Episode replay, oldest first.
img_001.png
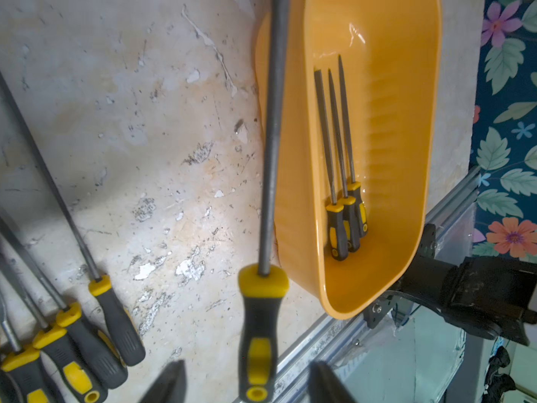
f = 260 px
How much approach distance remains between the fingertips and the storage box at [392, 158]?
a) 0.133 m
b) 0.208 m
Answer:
b)
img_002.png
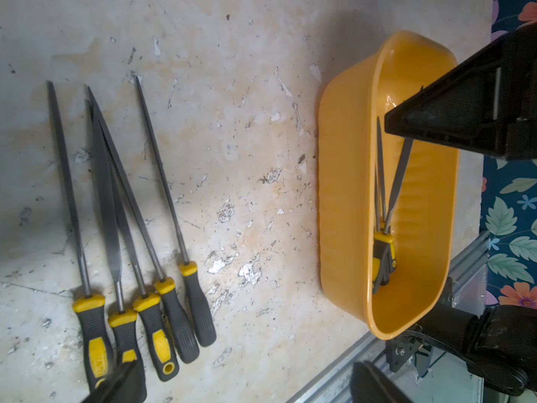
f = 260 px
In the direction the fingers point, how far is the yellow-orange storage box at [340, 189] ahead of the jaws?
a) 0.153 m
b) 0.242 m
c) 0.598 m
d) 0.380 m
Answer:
a)
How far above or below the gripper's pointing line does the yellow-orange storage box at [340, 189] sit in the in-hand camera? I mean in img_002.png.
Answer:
0.016 m up
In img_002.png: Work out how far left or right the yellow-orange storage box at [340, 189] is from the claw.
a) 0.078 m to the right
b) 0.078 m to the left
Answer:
a)
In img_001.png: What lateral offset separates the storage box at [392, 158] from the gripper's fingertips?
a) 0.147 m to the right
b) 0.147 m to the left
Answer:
a)
